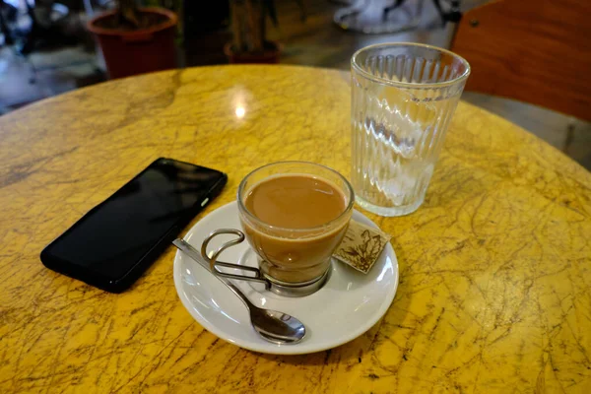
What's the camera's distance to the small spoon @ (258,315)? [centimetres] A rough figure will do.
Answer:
Roughly 35 centimetres from the viewpoint.
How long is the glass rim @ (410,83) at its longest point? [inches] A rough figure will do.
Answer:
3 inches.
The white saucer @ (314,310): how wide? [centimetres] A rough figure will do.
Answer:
roughly 13 centimetres
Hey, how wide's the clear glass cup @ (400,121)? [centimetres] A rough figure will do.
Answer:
Probably around 7 centimetres.
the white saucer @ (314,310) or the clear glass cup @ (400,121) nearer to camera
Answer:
Closer: the white saucer
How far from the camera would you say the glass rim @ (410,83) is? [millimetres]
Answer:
The glass rim @ (410,83) sits about 418 millimetres away.
